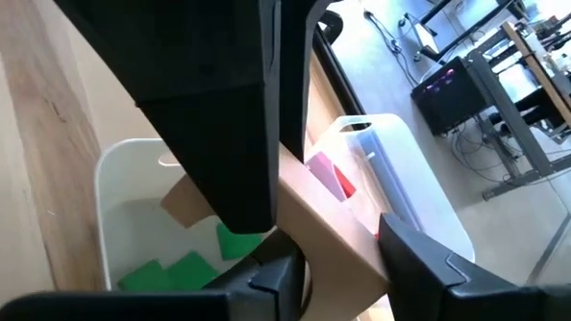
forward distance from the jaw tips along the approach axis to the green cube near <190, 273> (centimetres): 9.3
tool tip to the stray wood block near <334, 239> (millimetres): 22
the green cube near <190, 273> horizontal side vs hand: left
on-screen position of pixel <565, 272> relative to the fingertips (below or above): below
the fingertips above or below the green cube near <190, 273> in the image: above
